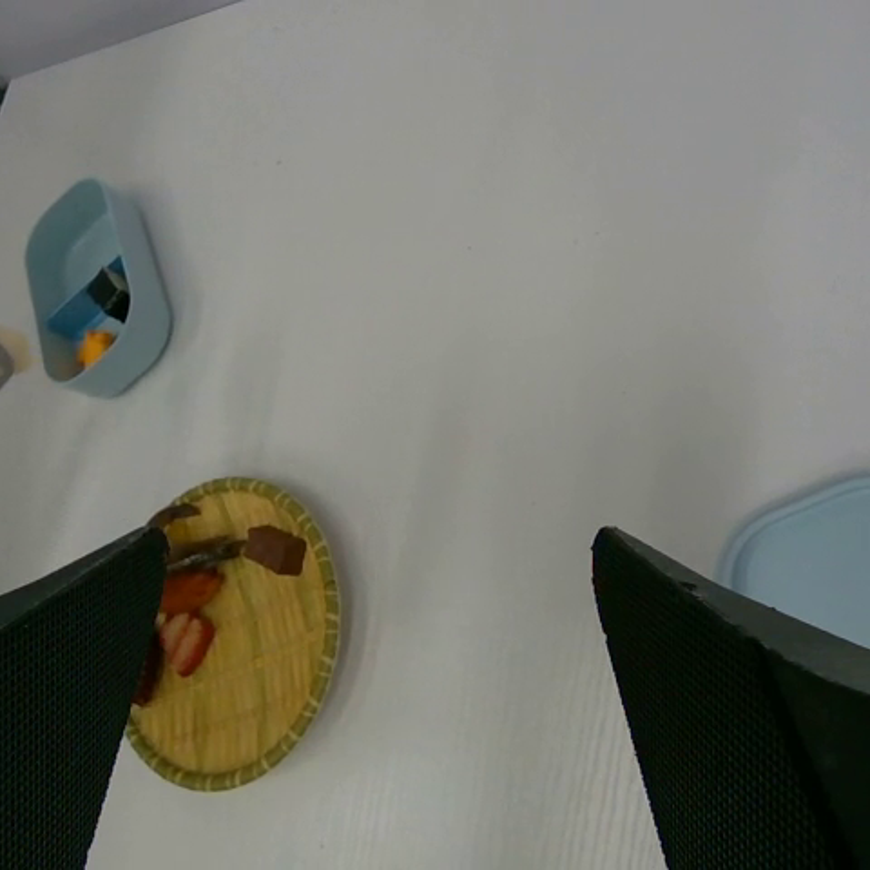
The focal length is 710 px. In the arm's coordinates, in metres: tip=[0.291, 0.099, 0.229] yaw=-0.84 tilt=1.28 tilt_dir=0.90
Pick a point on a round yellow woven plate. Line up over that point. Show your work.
Round yellow woven plate: pixel (220, 725)
Going straight down, the gripper lands at: (610, 630)
Offset right in the picture ~ -0.223 m
Offset up in the picture ~ -0.042 m
Picture right, in the arm's axes = (cos(yaw), sin(yaw)) = (cos(-0.84), sin(-0.84)) = (0.667, -0.745)
Picture up, in the arm's axes = (-sin(yaw), cos(yaw)) = (0.745, 0.667)
Move = offset right * picture right + offset up * picture up = -0.223 * (0.667, -0.745) + (-0.042) * (0.745, 0.667) = (-0.180, 0.138) m
New position = tip + move = (0.291, 0.099) + (-0.180, 0.138) = (0.111, 0.237) m
Length of the move = sqrt((-0.180)**2 + 0.138**2) = 0.227 m
Lined up before moving (within 0.02 m)? 0.227 >= 0.02, so no
